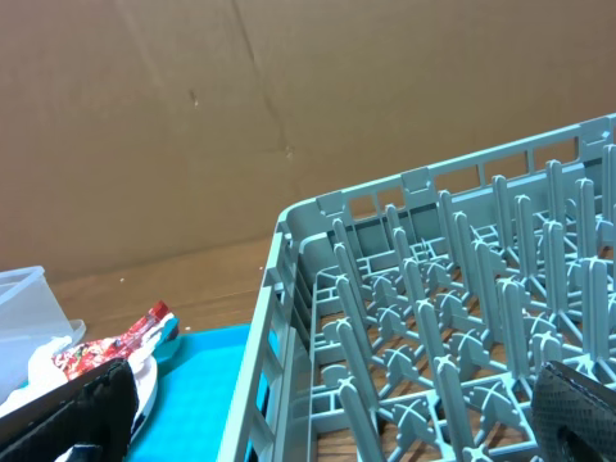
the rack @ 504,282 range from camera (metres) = 0.25
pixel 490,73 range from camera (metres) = 0.51
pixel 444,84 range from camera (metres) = 0.53
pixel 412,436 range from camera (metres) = 0.26
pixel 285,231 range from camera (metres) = 0.44
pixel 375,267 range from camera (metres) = 0.47
